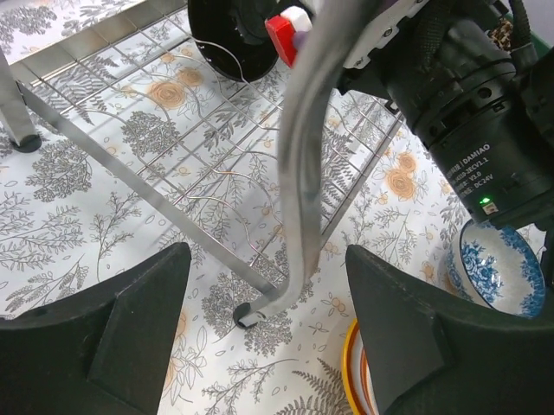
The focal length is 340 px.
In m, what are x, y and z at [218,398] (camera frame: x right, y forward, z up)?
(-0.043, 0.279, -0.156)

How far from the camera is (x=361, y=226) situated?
0.400 meters

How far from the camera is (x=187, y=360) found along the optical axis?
0.928 ft

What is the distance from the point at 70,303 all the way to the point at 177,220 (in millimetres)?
245

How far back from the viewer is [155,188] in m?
0.336

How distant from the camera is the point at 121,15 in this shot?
15.35 inches

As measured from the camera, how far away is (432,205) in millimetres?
454

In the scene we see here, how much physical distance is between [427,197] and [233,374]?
0.335m

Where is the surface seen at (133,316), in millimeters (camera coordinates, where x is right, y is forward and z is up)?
(-37, 92, -29)

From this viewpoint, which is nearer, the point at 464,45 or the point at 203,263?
the point at 464,45

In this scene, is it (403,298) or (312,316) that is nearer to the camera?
(403,298)

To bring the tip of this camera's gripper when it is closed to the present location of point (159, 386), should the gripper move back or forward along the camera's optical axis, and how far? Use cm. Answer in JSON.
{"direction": "back", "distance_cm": 3.6}

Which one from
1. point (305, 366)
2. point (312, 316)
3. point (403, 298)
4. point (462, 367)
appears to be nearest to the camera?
point (462, 367)

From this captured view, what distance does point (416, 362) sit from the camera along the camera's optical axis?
0.078 metres

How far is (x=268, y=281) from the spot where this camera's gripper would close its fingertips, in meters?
0.190

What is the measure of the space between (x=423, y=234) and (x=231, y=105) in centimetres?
28.9

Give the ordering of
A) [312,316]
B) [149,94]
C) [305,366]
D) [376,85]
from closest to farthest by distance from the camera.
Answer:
[376,85] < [305,366] < [312,316] < [149,94]

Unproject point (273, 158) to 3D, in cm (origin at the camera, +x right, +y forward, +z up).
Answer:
(0.3, 39.8, 6.1)

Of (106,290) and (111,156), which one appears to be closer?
(106,290)

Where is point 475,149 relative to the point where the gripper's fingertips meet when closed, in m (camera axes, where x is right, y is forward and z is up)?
(0.102, 0.015, 0.048)

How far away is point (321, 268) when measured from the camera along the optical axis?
36.1 centimetres

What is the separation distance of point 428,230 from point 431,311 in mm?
395

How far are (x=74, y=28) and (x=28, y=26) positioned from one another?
4.5 cm

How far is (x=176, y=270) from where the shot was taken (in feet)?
0.432

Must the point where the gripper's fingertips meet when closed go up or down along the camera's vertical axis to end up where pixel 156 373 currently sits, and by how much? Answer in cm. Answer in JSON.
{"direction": "down", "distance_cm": 3.5}

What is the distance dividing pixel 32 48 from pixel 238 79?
0.219 meters

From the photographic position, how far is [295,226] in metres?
0.147
